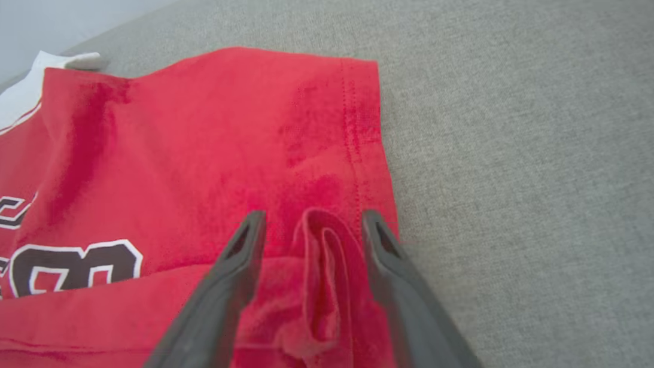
- camera to the spot at pixel 522,282 distance pls
1) 5.6 cm 2) 2.7 cm 3) 23.6 cm 4) 11.5 cm
- 4
- How far is the spot at pixel 514,282 from where the picture was taken?
1) 11.6 cm 2) 25.5 cm 3) 2.4 cm 4) 5.3 cm
- 1
- Judging from the image, how far is the spot at pixel 194,179 from the spot at pixel 307,154?
1) 1.8 cm 2) 2.8 cm 3) 4.3 cm 4) 6.7 cm
- 4
- Find the distance between the spot at pixel 514,282 and the spot at pixel 522,282. Report lengths in cm.
- 0.3 cm.
- Distance of the spot at pixel 307,154 from camera < 10 cm?
1) No 2) Yes
- 1
